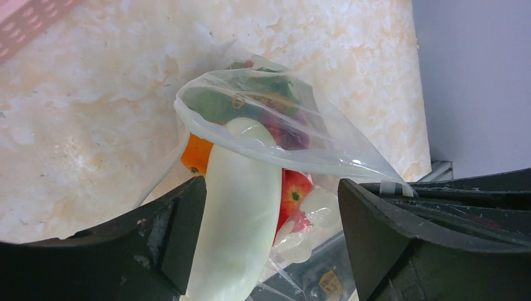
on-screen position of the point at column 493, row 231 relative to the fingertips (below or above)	Below.
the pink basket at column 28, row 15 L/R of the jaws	Left.
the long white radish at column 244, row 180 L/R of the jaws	Left.
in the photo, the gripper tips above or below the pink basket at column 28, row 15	Below.
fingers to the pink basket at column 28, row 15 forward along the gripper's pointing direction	9.6 cm.
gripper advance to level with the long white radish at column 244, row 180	2.1 cm.
